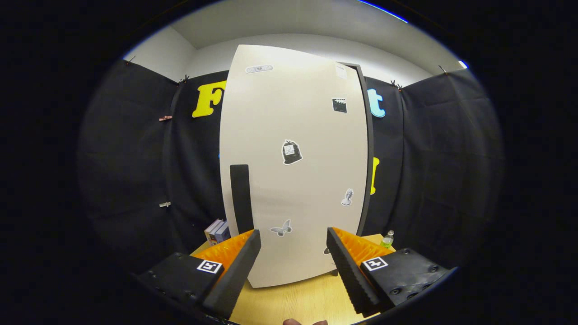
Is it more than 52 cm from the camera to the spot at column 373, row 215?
Yep
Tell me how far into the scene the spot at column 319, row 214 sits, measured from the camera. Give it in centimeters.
Roughly 34.8 cm
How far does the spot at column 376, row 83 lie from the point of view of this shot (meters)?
Roughly 0.908 m
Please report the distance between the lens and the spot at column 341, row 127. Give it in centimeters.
Roughly 34.1 cm
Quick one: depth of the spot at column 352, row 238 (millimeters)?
Roughly 117 mm
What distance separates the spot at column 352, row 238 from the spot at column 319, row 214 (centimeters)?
Roughly 23.7 cm
